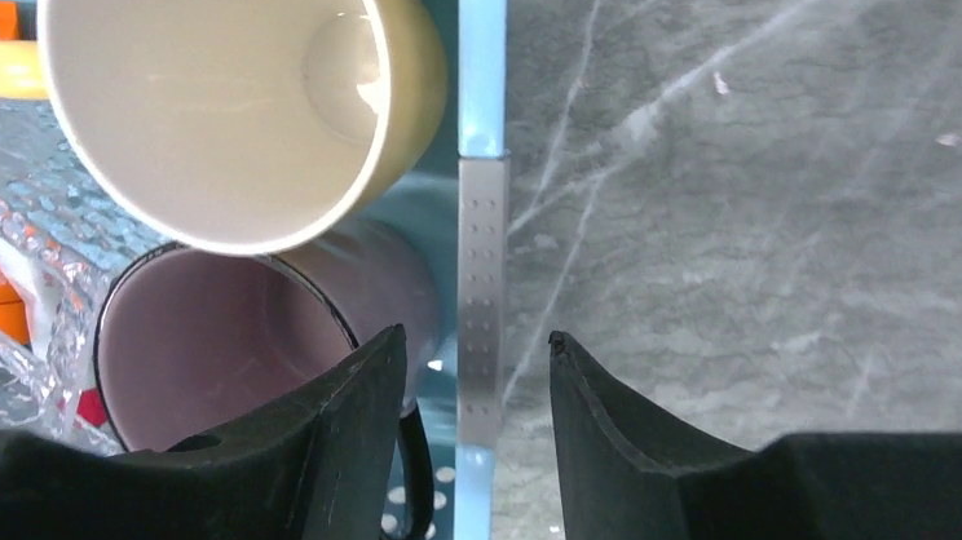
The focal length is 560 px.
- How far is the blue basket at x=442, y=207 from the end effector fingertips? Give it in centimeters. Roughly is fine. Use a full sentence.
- Distance from the claw tips to the blue basket at x=442, y=207 is estimated at 9 cm.
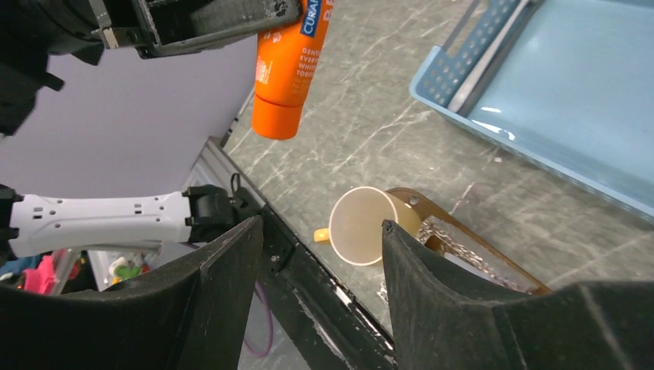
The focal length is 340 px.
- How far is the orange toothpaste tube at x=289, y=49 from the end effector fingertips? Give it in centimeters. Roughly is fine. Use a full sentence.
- Distance from the claw tips to the orange toothpaste tube at x=289, y=49 is estimated at 9 cm.
